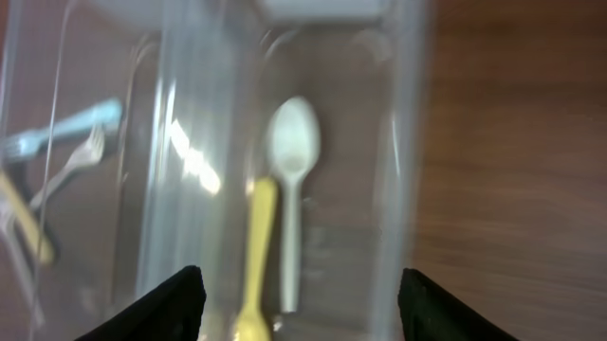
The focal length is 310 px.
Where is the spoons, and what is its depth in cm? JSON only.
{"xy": [293, 180], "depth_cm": 25.4}
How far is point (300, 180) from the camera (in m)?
0.253
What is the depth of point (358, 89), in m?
0.246
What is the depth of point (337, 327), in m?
0.243
